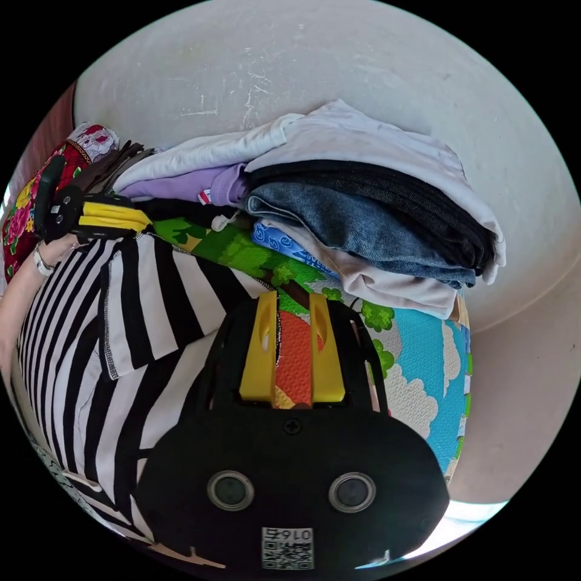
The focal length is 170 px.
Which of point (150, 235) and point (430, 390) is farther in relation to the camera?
point (150, 235)

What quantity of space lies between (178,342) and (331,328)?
6.53 inches

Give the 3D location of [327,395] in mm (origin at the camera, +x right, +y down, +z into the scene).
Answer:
(14, 39, 59)

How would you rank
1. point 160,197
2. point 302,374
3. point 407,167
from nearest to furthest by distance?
1. point 407,167
2. point 302,374
3. point 160,197

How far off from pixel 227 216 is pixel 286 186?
15.1cm

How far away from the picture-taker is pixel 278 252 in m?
0.281

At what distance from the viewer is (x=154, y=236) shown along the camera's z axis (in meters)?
0.239

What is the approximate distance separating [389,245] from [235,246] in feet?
0.761

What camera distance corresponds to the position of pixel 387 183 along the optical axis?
125 millimetres

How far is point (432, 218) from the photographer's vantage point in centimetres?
12.1

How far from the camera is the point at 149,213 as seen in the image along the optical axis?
238 mm

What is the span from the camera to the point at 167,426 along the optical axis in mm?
116

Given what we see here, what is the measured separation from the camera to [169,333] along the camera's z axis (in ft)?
0.531

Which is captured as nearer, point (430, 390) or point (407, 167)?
point (407, 167)

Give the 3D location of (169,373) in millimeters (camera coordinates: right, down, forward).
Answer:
(-132, 84, 145)

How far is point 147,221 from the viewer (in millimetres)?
248

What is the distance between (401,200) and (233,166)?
24.0 cm

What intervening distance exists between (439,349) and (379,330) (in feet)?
0.454

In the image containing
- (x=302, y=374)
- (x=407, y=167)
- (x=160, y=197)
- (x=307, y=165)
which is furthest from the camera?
(x=160, y=197)

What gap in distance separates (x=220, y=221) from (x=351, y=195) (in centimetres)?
21.9

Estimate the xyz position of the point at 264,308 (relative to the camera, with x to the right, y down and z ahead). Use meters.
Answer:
(-0.016, 0.008, 0.097)

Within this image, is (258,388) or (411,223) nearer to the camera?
(258,388)

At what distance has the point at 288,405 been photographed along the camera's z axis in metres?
0.166
